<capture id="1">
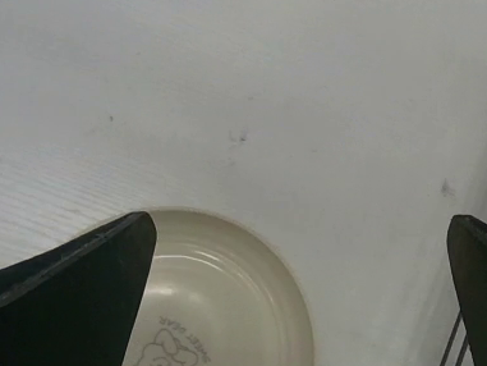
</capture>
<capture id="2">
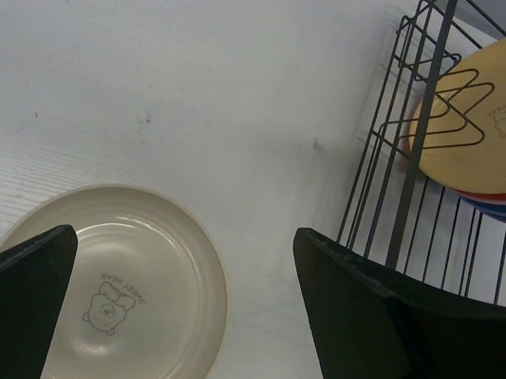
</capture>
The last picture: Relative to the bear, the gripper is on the right.
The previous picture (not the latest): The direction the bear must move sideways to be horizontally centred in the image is right.
